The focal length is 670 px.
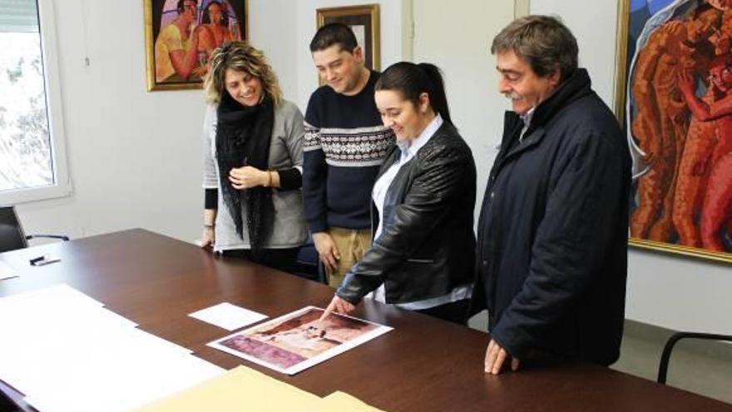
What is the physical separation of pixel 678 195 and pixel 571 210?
214cm

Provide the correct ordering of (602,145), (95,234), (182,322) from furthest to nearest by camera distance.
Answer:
1. (95,234)
2. (182,322)
3. (602,145)

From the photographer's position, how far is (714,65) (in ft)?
9.63

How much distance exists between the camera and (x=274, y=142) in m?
2.27

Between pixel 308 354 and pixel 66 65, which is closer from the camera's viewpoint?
pixel 308 354

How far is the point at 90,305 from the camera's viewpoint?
1.75 meters

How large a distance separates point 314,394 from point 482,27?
9.83ft

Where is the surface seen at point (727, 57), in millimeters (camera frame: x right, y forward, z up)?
(1564, 2893, 644)

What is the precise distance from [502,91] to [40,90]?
290 centimetres

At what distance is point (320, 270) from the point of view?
2.35 m

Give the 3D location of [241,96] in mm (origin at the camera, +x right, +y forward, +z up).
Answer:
(-412, 2215, 364)

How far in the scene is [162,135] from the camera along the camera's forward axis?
4.04 meters

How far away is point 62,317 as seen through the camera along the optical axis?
1.66 meters

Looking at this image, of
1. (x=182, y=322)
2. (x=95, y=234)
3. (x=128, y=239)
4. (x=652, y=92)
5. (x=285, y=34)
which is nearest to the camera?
(x=182, y=322)

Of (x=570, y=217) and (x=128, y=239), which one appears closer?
(x=570, y=217)

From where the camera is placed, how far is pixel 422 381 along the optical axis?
1.27 metres

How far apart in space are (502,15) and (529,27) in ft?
8.01

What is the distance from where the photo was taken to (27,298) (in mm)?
1818

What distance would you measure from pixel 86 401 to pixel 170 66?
123 inches

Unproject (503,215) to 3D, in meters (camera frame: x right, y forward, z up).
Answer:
(0.31, 1.49, -0.02)

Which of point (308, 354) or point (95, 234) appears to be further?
point (95, 234)

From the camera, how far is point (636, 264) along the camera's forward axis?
3373mm

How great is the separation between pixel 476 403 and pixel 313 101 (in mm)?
1298
